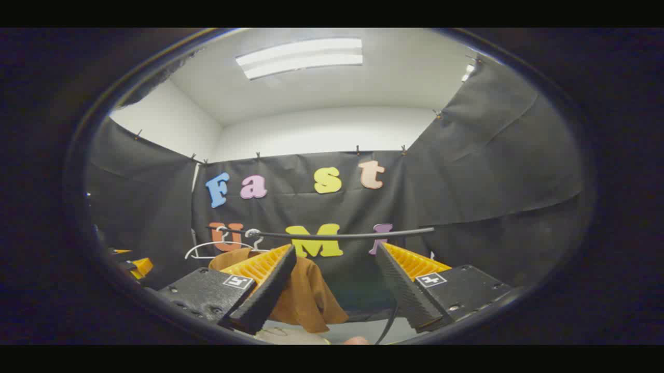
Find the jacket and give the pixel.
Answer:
(306, 300)

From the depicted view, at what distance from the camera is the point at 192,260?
85.2cm

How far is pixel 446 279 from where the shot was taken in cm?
7.0

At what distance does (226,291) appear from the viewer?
0.065 m

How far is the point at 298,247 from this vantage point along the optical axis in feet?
3.831
